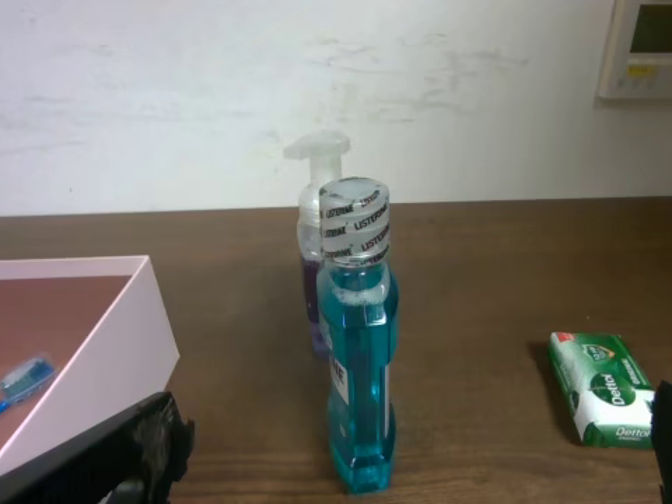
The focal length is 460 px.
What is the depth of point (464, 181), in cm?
64.1
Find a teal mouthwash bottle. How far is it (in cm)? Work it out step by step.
Pixel: (353, 366)
Endpoints: (324, 335), (396, 335)
Size in pixels = 396 − 324 = 72 px
Actual size ≈ 3.4 cm
Depth = focal length × actual size ÷ size in pixels = 460 × 3.4 ÷ 72 = 21.7 cm
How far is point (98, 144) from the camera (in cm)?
56.4
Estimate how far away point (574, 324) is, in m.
0.403
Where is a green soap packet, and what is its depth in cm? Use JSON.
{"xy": [601, 388], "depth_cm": 29.1}
